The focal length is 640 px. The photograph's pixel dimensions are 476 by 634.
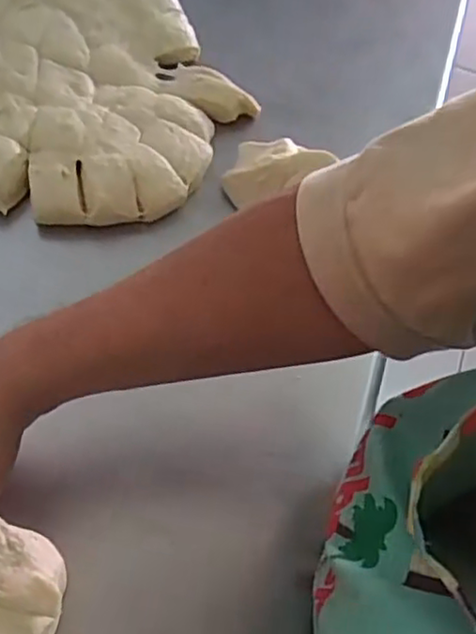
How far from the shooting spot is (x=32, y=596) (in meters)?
0.342

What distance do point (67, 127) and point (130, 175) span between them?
0.065 meters

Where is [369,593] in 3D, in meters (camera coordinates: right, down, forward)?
(0.058, 0.123, 0.285)

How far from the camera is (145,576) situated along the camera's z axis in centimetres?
52.5

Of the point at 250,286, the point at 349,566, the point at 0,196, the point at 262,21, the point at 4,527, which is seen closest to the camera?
the point at 250,286

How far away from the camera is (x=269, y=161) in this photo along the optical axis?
51.1 cm

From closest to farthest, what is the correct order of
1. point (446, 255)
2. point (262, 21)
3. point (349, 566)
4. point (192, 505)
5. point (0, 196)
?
point (446, 255)
point (349, 566)
point (0, 196)
point (192, 505)
point (262, 21)

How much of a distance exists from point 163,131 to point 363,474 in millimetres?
314

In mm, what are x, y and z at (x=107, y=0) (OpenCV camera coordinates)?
(-116, -274, 575)

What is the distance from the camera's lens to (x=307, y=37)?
0.644m

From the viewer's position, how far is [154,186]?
0.500 metres

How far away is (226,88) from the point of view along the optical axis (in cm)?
55.7

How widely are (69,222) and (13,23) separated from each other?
18.9cm

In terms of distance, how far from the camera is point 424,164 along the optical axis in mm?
262

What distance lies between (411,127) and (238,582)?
403 mm

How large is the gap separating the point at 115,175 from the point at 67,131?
5.5cm

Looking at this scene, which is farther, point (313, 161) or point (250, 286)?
point (313, 161)

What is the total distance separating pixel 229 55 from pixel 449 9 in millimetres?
231

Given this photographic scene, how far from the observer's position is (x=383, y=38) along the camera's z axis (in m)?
0.654

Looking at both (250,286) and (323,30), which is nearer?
(250,286)

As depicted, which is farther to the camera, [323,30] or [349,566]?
[323,30]

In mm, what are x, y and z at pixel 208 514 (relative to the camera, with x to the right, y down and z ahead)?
(-25, 170, 541)

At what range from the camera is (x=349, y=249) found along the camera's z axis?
270 mm
